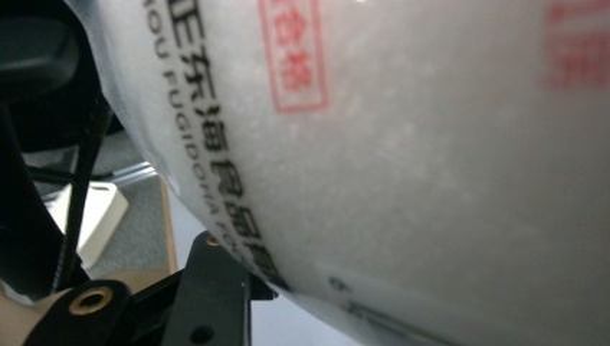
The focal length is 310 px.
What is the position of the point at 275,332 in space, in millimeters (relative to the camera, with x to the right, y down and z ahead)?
(-14, 78, 153)

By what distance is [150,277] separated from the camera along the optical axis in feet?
0.796

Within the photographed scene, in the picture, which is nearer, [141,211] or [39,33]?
[39,33]

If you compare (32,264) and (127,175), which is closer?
(32,264)

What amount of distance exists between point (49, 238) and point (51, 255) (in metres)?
0.016

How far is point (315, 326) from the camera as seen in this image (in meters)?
0.153

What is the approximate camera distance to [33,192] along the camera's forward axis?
257mm

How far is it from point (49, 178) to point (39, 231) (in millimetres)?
1047

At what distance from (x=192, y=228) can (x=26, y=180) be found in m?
0.162

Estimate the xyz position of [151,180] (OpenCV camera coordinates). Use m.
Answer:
(-0.558, 0.030, 1.140)

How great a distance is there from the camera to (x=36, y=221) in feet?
0.867

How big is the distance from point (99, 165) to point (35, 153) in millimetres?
211

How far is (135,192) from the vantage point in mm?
1109

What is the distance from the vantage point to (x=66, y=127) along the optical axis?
3.660ft

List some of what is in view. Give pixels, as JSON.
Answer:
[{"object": "bag", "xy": [402, 144]}]

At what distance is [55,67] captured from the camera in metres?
0.185

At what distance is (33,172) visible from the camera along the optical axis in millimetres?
1039
